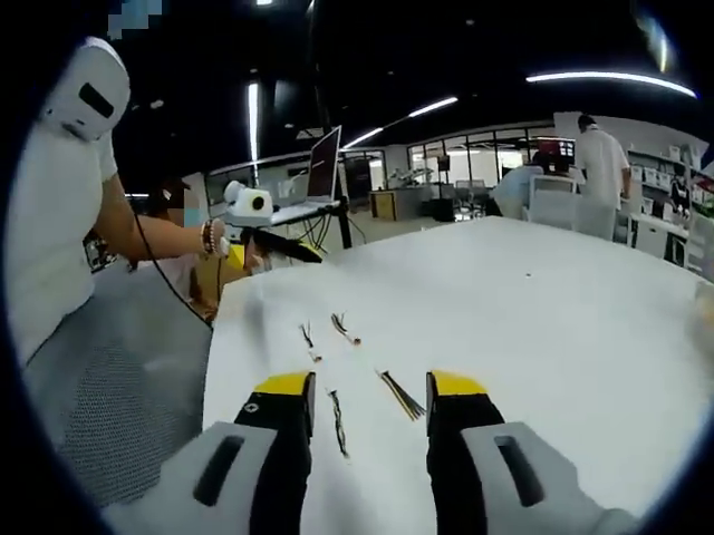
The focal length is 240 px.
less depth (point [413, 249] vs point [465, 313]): point [465, 313]
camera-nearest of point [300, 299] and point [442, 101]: point [300, 299]
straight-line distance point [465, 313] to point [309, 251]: 25 centimeters
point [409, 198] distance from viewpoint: 517 centimeters
